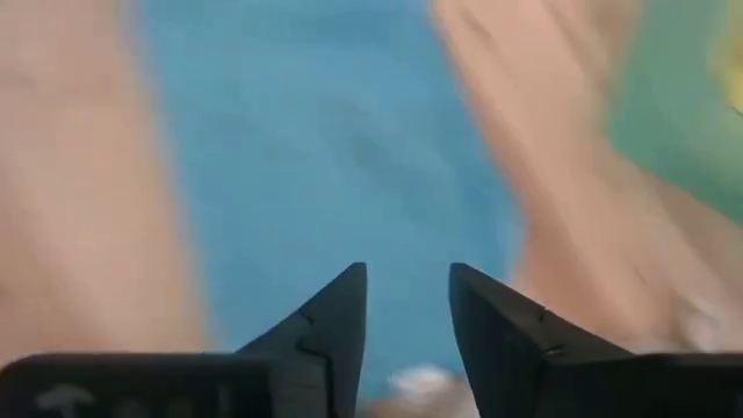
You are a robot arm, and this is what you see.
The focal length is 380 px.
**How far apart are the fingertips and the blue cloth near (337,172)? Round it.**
About 9 centimetres

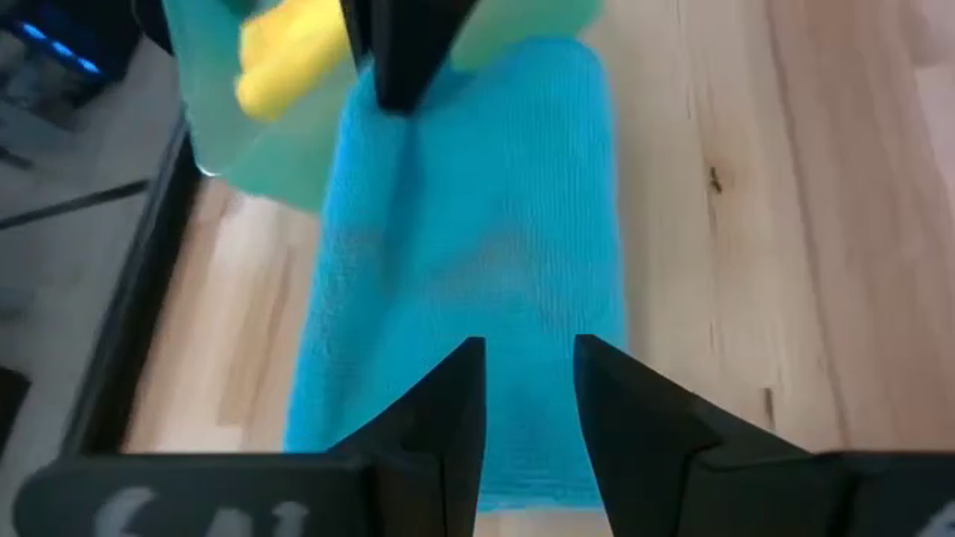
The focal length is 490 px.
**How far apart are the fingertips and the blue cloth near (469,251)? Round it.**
About 4 centimetres

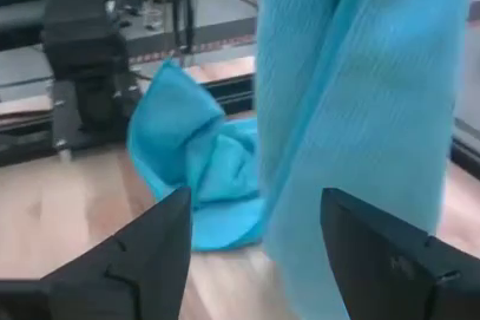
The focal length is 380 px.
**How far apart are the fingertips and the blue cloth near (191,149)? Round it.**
About 29 centimetres

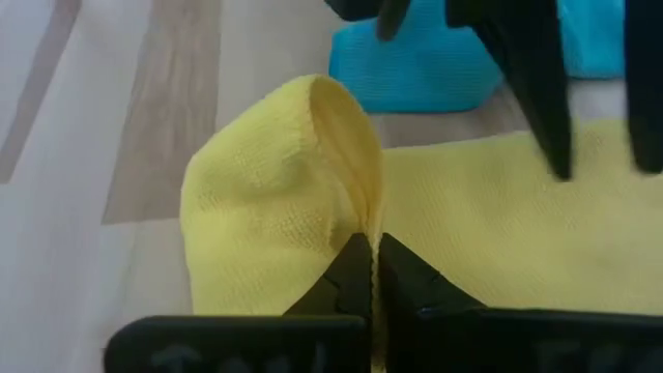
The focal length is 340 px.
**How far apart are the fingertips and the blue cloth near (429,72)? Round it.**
About 11 centimetres

